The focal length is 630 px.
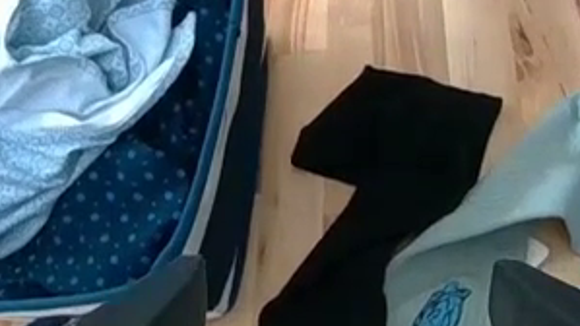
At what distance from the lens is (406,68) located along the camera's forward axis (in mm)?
459

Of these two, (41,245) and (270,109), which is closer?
(41,245)

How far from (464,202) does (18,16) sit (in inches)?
10.43

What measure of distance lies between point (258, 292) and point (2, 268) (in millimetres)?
160

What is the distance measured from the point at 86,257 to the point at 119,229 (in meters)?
0.026

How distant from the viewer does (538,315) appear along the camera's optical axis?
3.48 inches

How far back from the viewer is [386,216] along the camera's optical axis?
0.373 m

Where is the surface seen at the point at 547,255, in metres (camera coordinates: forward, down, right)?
(0.361, 0.054, 0.150)

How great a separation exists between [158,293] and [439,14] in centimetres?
43.0

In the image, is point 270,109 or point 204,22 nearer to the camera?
point 204,22

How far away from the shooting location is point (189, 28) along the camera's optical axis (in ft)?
1.254

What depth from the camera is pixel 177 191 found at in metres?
0.344

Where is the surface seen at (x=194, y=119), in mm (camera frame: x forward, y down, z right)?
(379, -26, -57)

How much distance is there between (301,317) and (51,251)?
15.3 centimetres

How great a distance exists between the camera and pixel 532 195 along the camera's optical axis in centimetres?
35.0

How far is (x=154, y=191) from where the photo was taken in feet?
1.141

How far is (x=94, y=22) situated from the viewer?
15.16 inches

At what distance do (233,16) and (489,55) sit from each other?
0.653 feet

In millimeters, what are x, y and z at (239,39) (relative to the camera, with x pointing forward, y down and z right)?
(351, -68, -28)

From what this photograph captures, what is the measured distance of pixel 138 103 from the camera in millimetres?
350
